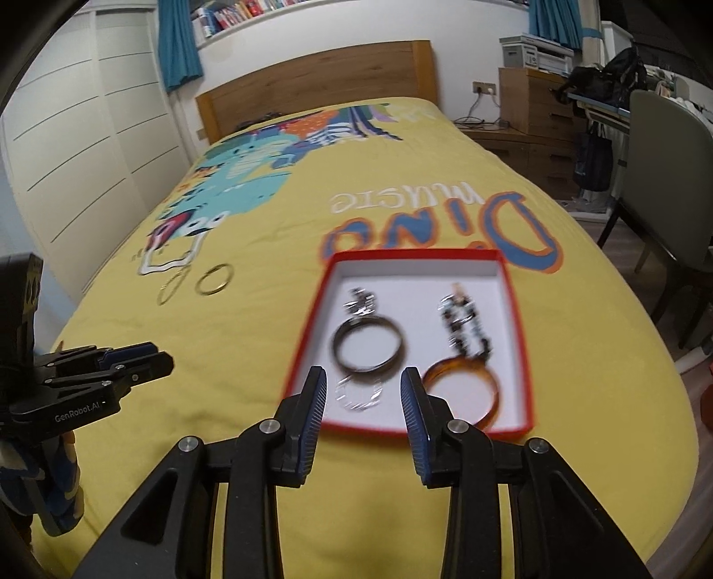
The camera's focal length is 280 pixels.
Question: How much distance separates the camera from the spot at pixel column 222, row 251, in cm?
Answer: The estimated depth of the spot at pixel column 222, row 251 from the camera is 45.8 centimetres.

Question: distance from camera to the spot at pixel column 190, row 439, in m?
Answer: The camera is separated from the spot at pixel column 190, row 439 by 0.065 metres.

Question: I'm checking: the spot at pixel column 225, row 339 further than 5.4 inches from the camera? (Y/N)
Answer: Y.

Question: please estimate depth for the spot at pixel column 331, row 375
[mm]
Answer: Measured from the camera, the spot at pixel column 331, row 375 is 259 millimetres away.

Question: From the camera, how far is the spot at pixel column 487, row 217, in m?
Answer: The camera sees the spot at pixel column 487, row 217 at a depth of 0.392 metres.

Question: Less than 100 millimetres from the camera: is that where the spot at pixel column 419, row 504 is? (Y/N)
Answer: N.

